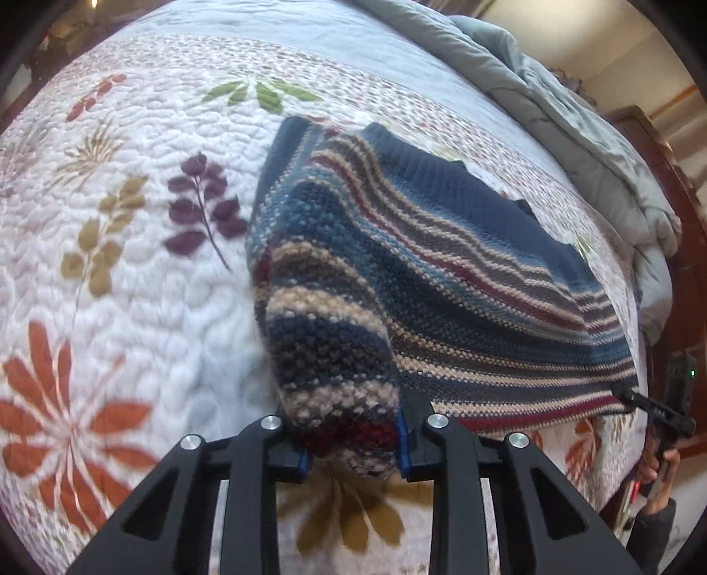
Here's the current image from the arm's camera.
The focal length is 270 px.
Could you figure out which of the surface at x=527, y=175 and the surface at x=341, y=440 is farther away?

the surface at x=527, y=175

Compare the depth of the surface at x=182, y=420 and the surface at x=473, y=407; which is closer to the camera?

the surface at x=182, y=420

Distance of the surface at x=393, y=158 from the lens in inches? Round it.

8 inches

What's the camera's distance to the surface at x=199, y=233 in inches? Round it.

6 inches

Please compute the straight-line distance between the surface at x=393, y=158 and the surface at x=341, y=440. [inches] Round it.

8 inches

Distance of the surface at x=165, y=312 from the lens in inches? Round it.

5 inches

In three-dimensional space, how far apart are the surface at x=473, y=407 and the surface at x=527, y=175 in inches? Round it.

19 inches

